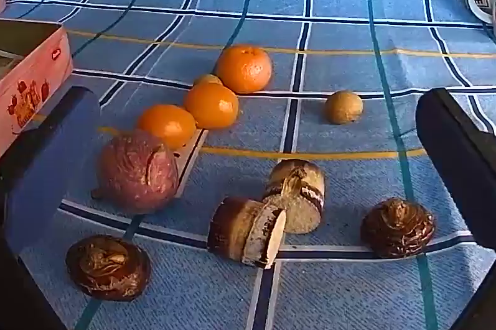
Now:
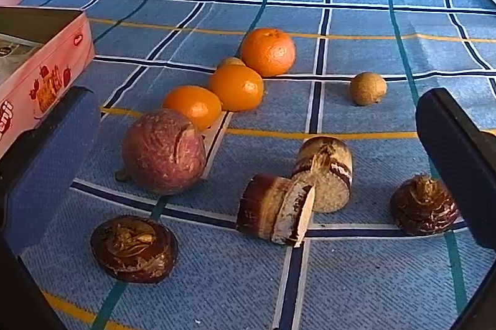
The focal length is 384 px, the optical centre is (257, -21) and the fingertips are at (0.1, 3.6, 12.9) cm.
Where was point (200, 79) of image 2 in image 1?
[176, 95]
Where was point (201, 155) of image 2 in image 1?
[173, 176]
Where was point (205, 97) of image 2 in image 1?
[179, 116]
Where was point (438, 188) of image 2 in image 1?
[410, 212]
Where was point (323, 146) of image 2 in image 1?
[295, 170]
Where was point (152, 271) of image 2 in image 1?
[124, 290]
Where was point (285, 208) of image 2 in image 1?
[254, 232]
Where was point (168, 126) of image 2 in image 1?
[140, 148]
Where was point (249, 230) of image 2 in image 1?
[220, 251]
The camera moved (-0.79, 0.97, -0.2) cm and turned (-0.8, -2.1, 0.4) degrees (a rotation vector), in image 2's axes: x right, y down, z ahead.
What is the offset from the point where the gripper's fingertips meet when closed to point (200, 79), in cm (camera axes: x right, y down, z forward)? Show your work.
Match in image 1: (176, 95)
Lens distortion: too large to triangulate
Estimated depth ≈ 31.5 cm
Right of the camera ≈ -4.9 cm
Down from the camera ≈ 8.4 cm
Offset = (right, down, depth) − fingertips = (-4.9, 8.4, 31.5) − (0.1, 3.6, 12.9) = (-5.0, 4.8, 18.6) cm
Is that point where the fingertips would close? no
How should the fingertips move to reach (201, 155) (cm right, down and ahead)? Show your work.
Match in image 1: (173, 176)
Lens distortion: too large to triangulate
Estimated depth ≈ 18.9 cm
Right of the camera ≈ -3.0 cm
Down from the camera ≈ 9.4 cm
Offset = (right, down, depth) − fingertips = (-3.0, 9.4, 18.9) − (0.1, 3.6, 12.9) = (-3.1, 5.8, 6.0) cm
Is that point where the fingertips would close? no
